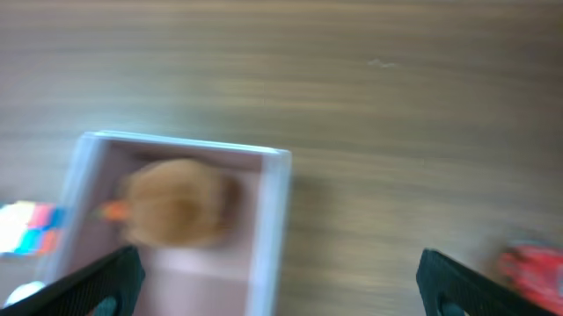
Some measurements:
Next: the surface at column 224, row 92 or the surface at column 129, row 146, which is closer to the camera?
The surface at column 129, row 146 is in front.

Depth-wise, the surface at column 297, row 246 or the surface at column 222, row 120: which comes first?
The surface at column 297, row 246, I think.

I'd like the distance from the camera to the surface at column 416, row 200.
Close to 12.7 inches.

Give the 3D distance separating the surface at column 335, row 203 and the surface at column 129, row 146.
That's roughly 9.1 inches.

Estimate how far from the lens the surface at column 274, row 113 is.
The depth is 14.6 inches.

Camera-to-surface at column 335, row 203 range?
I'd say 13.0 inches.

